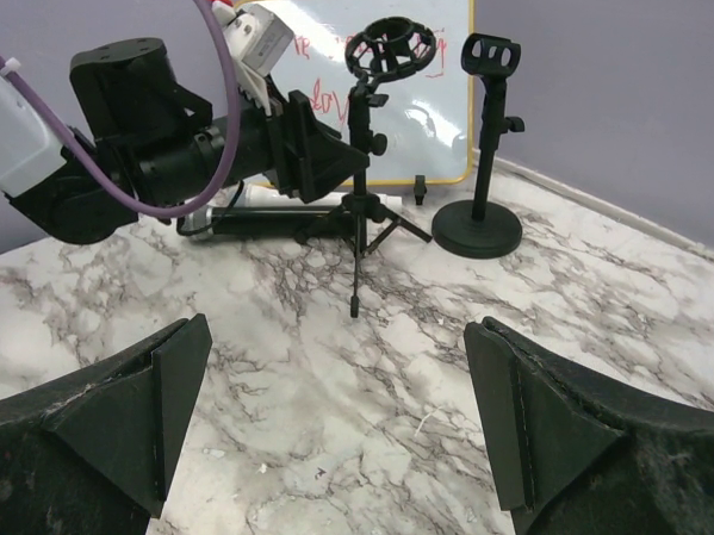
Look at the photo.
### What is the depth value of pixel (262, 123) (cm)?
36.9

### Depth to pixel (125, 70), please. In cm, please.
30.9

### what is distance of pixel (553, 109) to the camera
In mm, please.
655

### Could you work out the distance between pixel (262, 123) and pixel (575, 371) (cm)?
32.7

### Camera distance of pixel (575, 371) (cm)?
9.6

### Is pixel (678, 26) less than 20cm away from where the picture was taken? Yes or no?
No.

